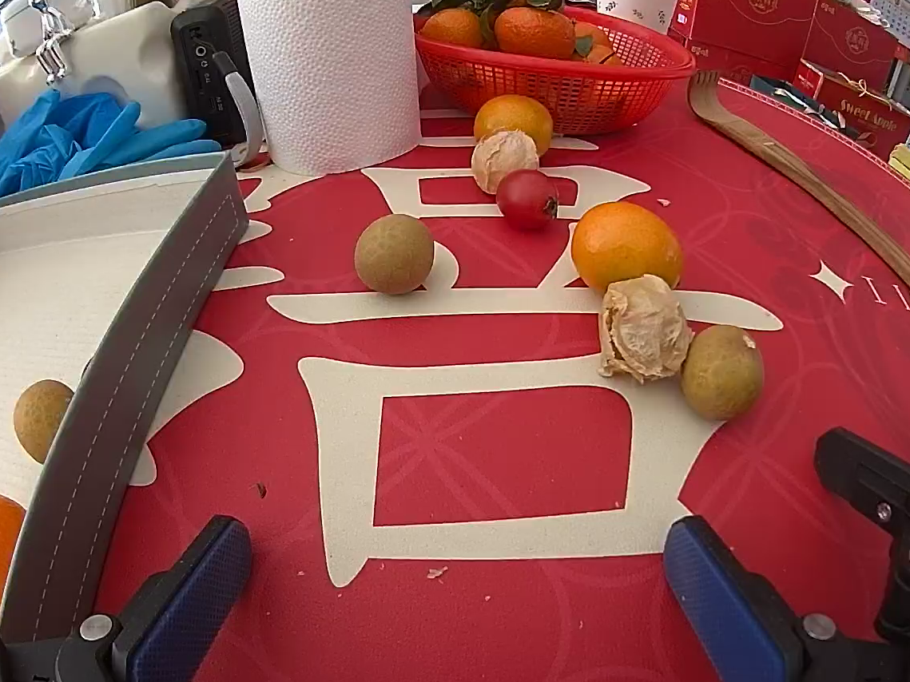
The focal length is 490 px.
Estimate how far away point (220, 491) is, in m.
0.120
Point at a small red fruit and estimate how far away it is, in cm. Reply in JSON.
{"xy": [528, 196], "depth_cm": 16.9}
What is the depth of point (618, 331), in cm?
12.8
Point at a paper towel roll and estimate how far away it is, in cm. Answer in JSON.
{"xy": [328, 33], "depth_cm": 15.6}
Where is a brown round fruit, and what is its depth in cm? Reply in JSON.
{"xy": [395, 249], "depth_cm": 14.6}
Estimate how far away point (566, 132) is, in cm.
22.7
